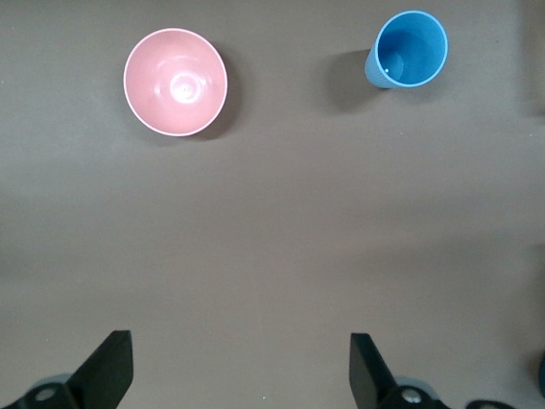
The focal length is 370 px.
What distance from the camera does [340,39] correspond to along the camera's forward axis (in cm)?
52.0

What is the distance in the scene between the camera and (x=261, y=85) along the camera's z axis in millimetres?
530

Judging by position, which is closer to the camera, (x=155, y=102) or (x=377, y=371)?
(x=377, y=371)

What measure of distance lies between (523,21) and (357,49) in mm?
231

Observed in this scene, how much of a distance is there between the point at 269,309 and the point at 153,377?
0.740 feet

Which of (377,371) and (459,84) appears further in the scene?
(459,84)

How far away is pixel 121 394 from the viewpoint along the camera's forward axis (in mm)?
140

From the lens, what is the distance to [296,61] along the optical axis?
20.65 inches

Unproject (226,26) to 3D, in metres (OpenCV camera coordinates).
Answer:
(-0.064, -0.249, 0.518)

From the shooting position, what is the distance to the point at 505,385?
0.596 m

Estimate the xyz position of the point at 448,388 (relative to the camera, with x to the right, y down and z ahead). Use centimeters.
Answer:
(28.5, 29.8, 59.8)

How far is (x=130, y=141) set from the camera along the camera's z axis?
54.4 cm

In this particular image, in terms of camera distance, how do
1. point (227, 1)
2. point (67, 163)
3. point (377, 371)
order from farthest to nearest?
point (67, 163), point (227, 1), point (377, 371)

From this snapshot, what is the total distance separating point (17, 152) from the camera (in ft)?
1.797

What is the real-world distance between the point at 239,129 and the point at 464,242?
37.8cm

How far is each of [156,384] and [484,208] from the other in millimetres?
585

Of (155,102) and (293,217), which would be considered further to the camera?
(293,217)

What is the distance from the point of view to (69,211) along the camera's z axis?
0.560 m

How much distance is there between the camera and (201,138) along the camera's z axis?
1.778ft

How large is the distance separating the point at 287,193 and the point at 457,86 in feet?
0.936

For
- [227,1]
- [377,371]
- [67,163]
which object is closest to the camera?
[377,371]

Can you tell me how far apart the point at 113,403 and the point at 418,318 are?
542 millimetres

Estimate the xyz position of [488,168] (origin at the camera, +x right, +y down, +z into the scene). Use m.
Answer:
(0.318, -0.053, 0.544)
